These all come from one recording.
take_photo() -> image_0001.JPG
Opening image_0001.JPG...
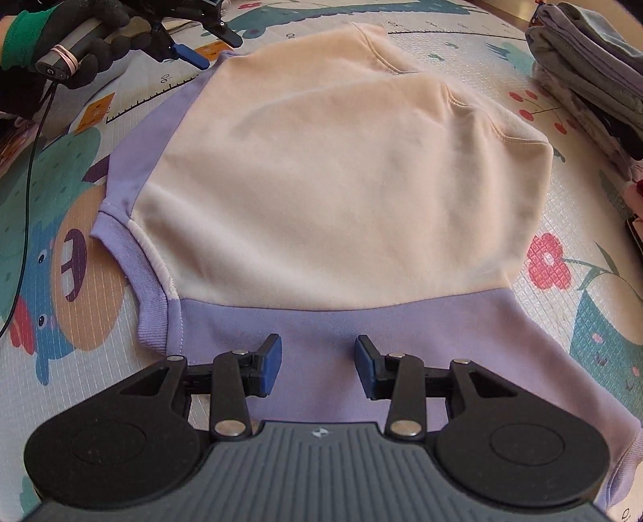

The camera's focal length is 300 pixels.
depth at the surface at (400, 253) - 20.0 centimetres.
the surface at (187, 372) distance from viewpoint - 8.4 centimetres.
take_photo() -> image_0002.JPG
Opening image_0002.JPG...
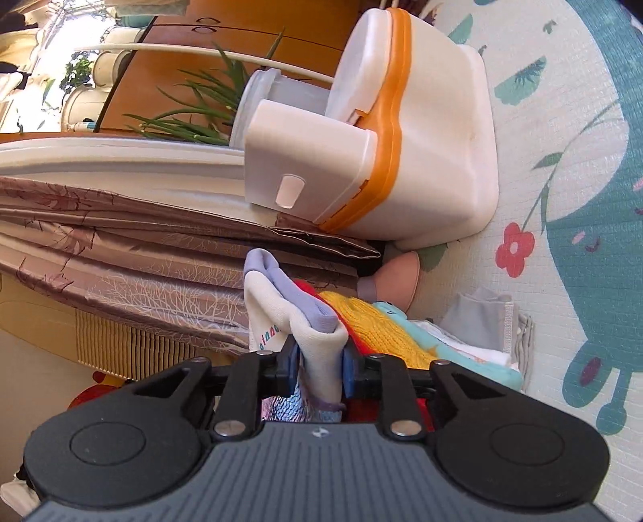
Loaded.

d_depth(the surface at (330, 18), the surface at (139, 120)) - 13.4 centimetres.
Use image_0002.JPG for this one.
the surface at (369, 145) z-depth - 29.9 centimetres.
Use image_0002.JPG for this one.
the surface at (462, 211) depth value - 33.4 centimetres.
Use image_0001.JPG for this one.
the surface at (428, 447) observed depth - 5.1 centimetres.
